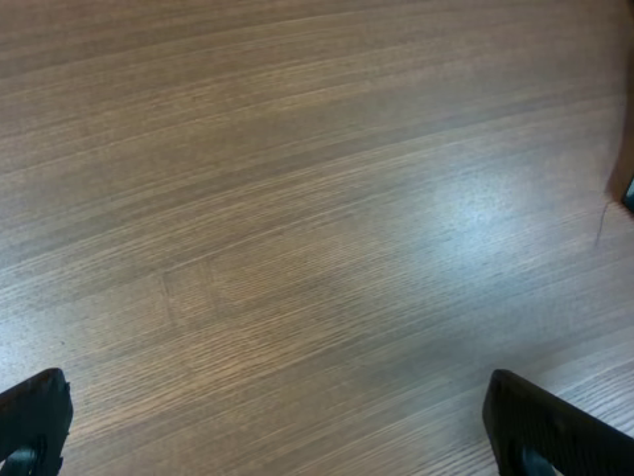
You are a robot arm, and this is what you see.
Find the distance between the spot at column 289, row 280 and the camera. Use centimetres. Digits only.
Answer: 35.9
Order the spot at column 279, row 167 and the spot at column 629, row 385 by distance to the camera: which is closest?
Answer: spot at column 279, row 167
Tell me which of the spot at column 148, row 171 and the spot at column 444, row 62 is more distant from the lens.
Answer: spot at column 444, row 62
